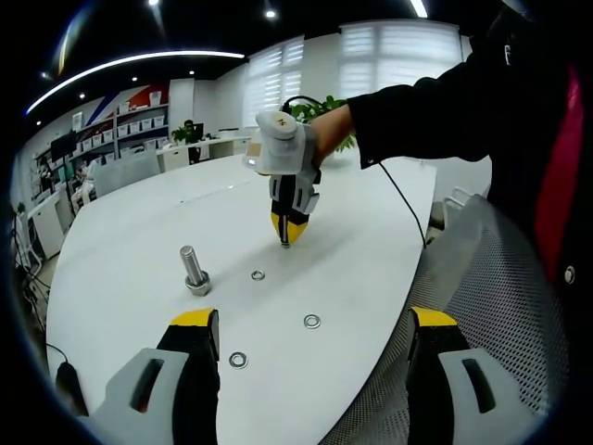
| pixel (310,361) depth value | 6 inches |
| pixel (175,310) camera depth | 8 inches |
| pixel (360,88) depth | 88 inches |
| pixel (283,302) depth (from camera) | 9 inches |
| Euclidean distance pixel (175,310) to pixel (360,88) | 120 inches |
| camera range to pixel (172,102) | 141 inches |
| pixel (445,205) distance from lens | 50 inches |
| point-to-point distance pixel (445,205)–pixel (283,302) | 60 inches |
